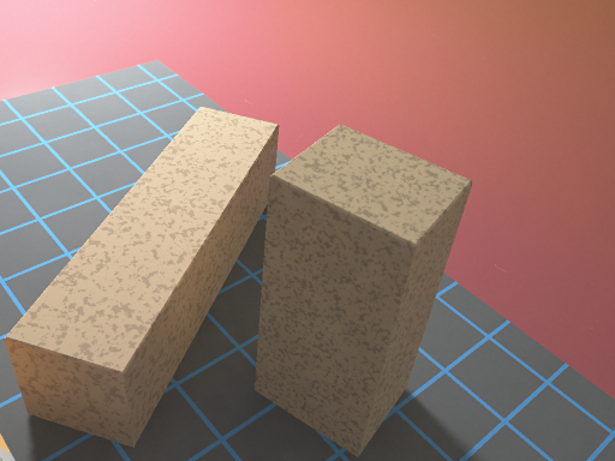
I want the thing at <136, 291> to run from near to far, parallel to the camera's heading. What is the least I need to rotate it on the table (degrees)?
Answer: 11°
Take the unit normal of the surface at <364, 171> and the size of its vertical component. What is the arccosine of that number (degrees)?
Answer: 0°
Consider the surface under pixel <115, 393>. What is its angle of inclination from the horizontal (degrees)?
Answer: 90°
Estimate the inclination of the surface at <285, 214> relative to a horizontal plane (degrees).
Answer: 90°
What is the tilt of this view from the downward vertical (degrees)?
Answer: 50°
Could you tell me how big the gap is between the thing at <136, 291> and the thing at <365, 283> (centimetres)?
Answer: 4 cm
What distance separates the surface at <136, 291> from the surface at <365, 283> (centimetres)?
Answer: 12 cm
